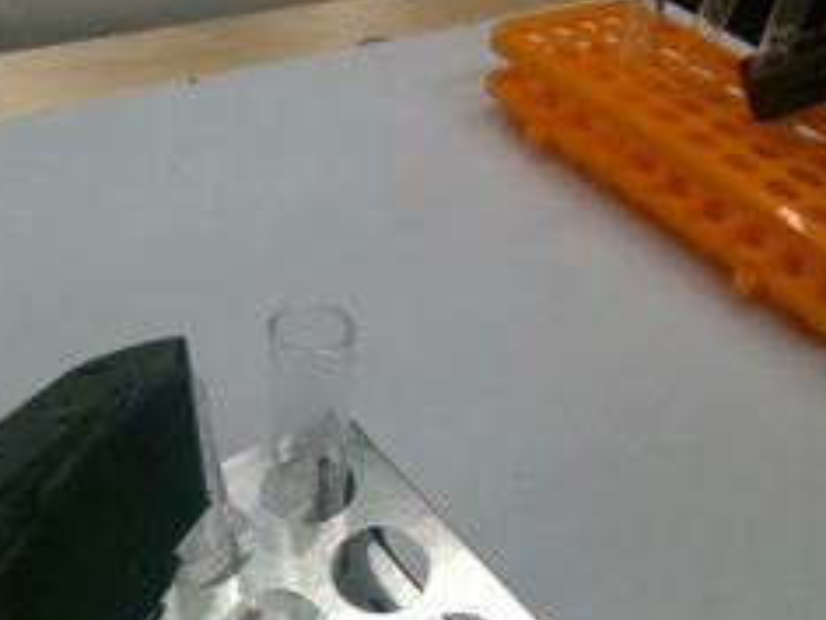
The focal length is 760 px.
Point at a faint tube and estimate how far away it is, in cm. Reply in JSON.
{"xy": [309, 331], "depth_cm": 13.5}
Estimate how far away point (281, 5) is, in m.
2.004
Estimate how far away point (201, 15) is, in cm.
187.7
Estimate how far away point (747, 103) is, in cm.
38.8
